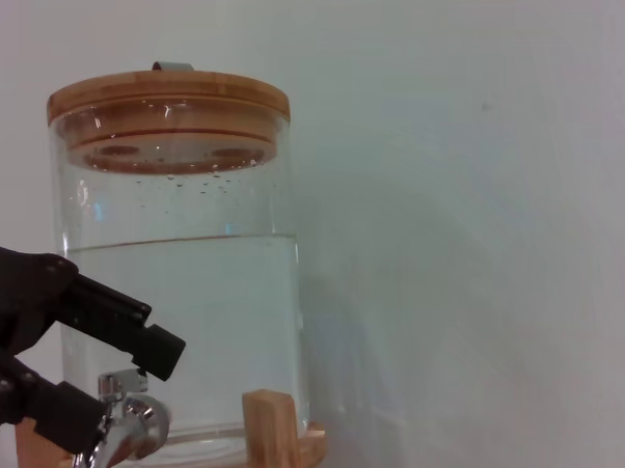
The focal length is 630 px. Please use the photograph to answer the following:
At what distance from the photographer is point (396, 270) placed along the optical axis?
471mm

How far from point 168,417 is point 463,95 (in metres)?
0.288

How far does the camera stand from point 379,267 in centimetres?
47.9

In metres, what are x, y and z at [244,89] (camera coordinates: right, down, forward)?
(-0.039, -0.084, 0.367)

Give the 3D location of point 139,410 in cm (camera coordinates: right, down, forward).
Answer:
(-9.1, 9.3, 33.4)

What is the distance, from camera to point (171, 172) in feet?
1.185

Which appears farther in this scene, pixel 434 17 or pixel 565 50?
pixel 434 17

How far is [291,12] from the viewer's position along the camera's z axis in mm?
528

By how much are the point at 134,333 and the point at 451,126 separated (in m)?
0.270

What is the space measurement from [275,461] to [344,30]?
1.081 feet

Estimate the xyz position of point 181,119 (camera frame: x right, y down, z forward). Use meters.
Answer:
(-0.074, -0.064, 0.358)

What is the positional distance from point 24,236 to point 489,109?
21.78 inches

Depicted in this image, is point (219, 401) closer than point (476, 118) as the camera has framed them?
Yes

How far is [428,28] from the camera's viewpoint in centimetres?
45.9

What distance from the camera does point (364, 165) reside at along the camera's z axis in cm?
48.5

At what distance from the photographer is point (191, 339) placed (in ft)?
1.152

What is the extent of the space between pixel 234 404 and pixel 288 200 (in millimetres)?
136

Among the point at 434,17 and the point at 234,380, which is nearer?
the point at 234,380

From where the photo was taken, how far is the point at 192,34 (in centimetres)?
58.9

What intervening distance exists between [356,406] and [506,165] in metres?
0.216

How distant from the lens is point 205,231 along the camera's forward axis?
0.361 metres

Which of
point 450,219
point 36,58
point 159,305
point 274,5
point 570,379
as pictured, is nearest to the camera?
point 159,305

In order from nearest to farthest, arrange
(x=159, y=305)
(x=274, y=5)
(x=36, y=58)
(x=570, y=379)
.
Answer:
(x=159, y=305), (x=570, y=379), (x=274, y=5), (x=36, y=58)
